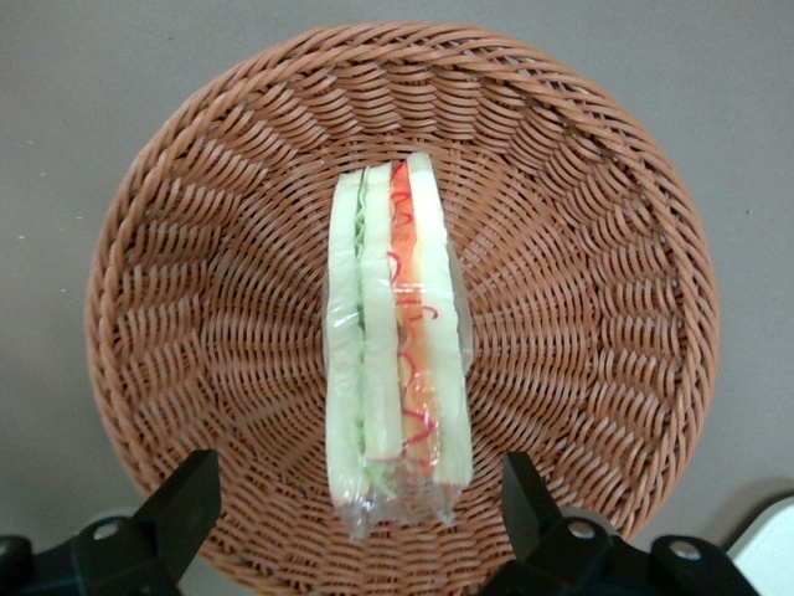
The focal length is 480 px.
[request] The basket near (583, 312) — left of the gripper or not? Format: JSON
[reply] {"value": false}
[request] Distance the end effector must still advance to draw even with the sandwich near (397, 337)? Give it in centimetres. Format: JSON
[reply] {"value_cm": 1.4}
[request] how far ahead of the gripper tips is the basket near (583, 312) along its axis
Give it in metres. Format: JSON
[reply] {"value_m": 0.103}
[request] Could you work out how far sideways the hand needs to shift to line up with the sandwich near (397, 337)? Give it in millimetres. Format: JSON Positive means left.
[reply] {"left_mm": -11}
